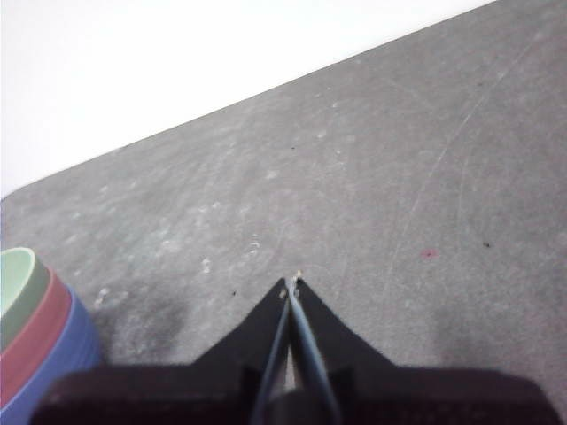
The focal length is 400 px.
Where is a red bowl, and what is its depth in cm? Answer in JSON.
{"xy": [28, 349], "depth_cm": 23.5}
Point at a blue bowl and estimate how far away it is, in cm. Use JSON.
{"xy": [75, 351], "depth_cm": 26.3}
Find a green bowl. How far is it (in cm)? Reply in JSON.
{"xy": [24, 282], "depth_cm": 24.6}
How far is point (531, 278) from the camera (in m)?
0.23
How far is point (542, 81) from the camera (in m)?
0.39
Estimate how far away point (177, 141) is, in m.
0.73
